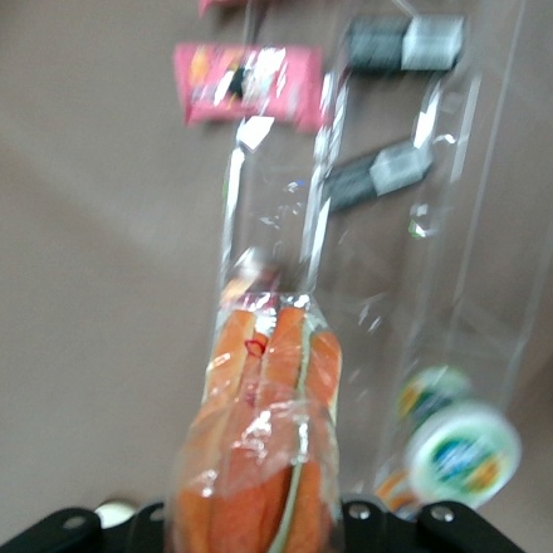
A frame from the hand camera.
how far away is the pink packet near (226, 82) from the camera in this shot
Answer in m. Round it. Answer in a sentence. The pink packet near (226, 82) lies at roughly 0.38 metres from the camera.
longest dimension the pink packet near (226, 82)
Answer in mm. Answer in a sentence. In real life, the pink packet near (226, 82) is about 116 millimetres long.
